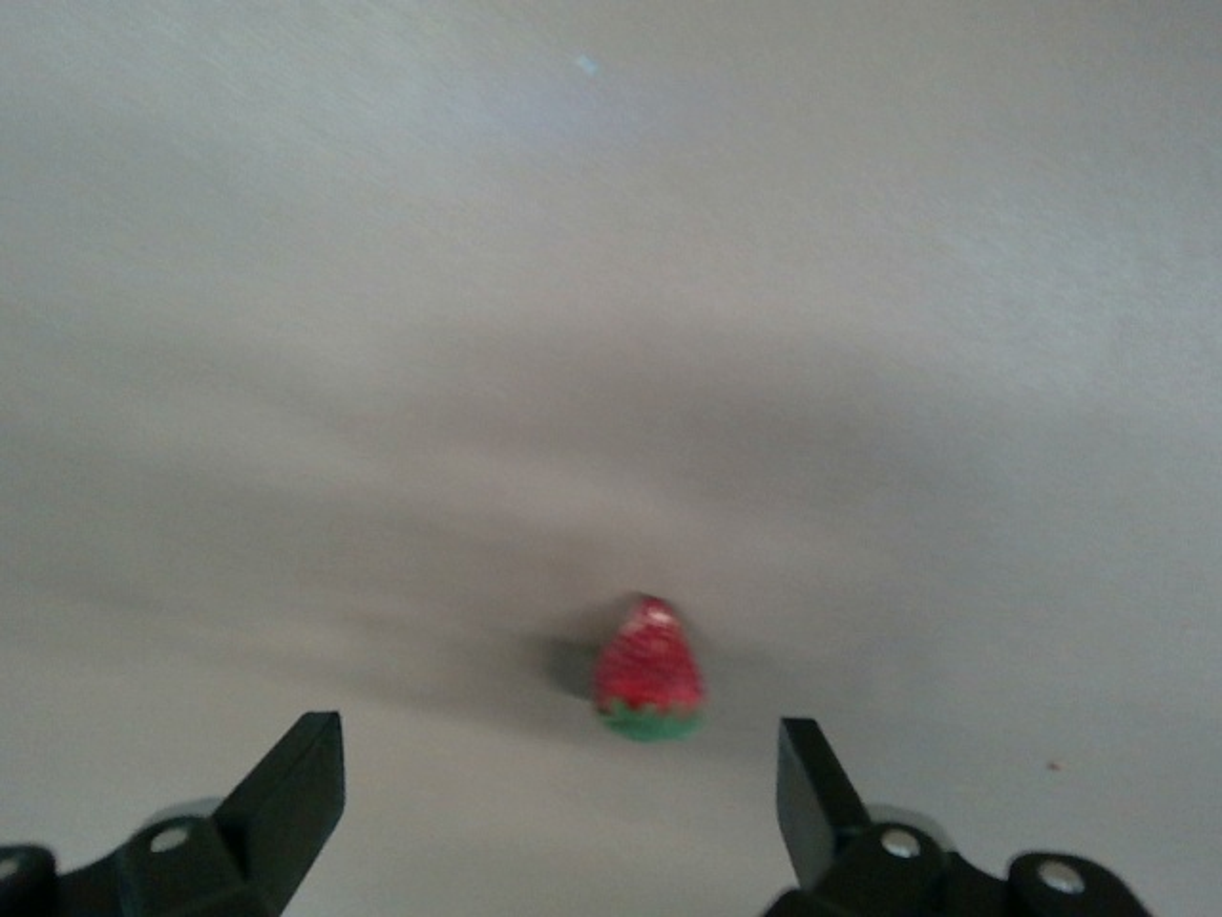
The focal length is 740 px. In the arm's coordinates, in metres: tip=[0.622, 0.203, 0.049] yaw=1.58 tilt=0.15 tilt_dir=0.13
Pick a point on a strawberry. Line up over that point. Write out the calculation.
Strawberry: pixel (646, 677)
Where the gripper would land: (573, 617)
Error right in the picture ≈ 0.020 m
Error up in the picture ≈ -0.008 m
Picture right, in the arm's axes = (cos(yaw), sin(yaw)) = (cos(1.58), sin(1.58)) = (-0.009, 1.000)
Picture up, in the arm's axes = (-sin(yaw), cos(yaw)) = (-1.000, -0.009)
Move = error right × picture right + error up × picture up = 0.020 × (-0.009, 1.000) + (-0.008) × (-1.000, -0.009) = (0.008, 0.020) m
New position = tip + move = (0.622, 0.203) + (0.008, 0.020) = (0.630, 0.223) m
Distance to move = √(0.008² + 0.020²) = 0.022 m
Lined up before the move (within 0.02 m)? 0.022 ≥ 0.02, so no
